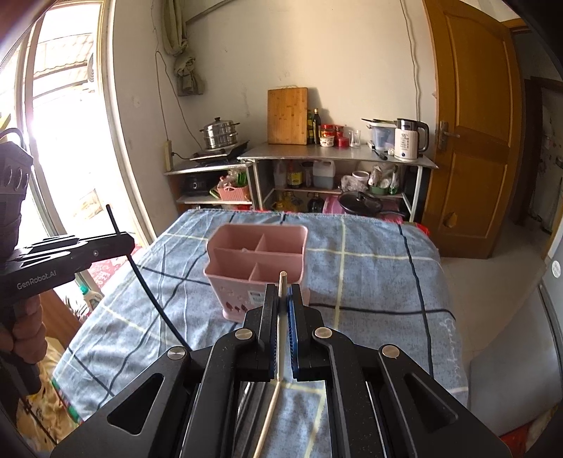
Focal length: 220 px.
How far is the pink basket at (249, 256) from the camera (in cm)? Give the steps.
Actual size ≈ 15.2 cm
Opposite edges: (204, 273), (303, 271)
Apparent size = √((303 − 204)² + (273 − 271)²) = 99 px
Depth = focal length × actual size / apparent size = 220 × 15.2 / 99 = 33.8 cm
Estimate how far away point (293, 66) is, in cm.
124.4
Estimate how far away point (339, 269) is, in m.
0.438
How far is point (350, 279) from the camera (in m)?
0.408
